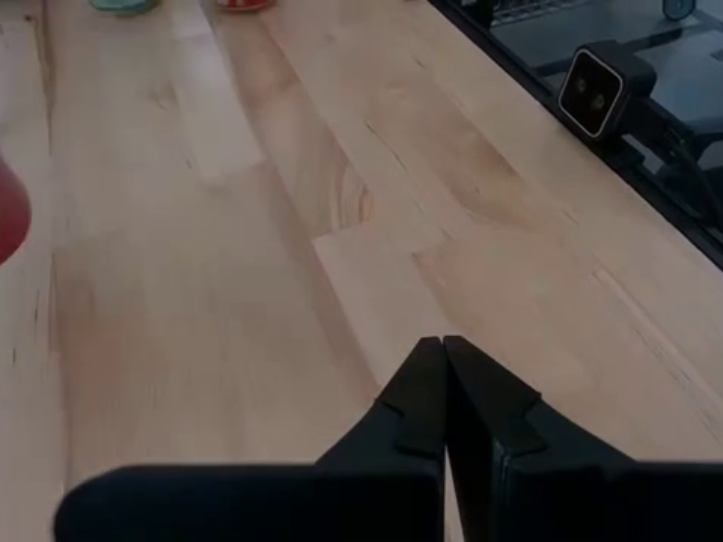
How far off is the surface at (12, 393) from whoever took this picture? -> 24.1 cm
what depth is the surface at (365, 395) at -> 22.7 cm
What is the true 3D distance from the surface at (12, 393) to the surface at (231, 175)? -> 16.9 cm
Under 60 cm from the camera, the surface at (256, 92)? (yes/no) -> Yes
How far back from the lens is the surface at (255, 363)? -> 24.1 cm
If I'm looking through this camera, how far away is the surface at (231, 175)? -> 32.6 cm
